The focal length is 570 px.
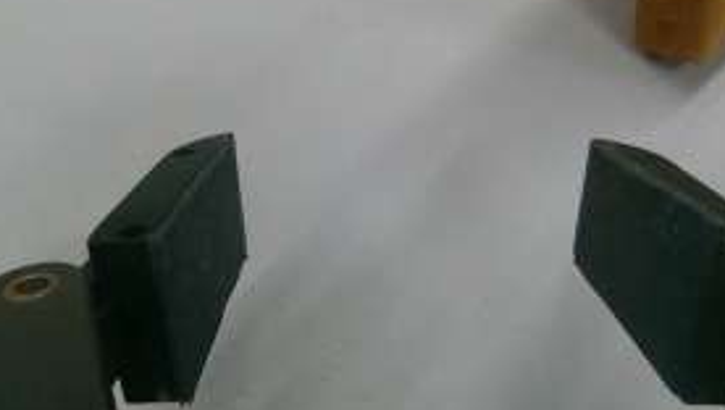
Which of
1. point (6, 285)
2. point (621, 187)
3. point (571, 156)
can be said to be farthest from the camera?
point (571, 156)

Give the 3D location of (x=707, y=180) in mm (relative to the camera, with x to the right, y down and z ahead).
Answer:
(92, -7, 148)

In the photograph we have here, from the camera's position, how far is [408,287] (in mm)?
129

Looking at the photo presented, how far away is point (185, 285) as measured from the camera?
79 millimetres

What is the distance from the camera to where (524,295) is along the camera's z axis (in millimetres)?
130

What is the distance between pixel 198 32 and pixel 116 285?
0.107m

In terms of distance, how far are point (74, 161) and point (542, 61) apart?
0.421ft

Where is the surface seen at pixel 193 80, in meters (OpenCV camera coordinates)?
(-0.045, -0.033, 0.152)

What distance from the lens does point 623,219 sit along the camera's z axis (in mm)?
92

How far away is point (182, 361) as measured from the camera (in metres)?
0.077

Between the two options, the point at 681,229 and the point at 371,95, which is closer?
the point at 681,229

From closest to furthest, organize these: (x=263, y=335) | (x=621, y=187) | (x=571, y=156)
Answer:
(x=621, y=187)
(x=263, y=335)
(x=571, y=156)

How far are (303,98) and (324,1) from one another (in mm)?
37

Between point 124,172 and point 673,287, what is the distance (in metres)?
0.118

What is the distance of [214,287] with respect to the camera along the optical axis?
0.296 feet

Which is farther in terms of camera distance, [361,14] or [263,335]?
[361,14]

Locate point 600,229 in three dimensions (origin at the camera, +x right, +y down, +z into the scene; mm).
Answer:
(42, 4, 99)

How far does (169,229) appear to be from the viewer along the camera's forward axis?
0.243 feet

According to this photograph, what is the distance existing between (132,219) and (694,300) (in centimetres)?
7.6

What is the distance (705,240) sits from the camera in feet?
0.245

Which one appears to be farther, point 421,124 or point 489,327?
point 421,124

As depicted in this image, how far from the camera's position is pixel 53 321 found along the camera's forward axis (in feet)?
0.213
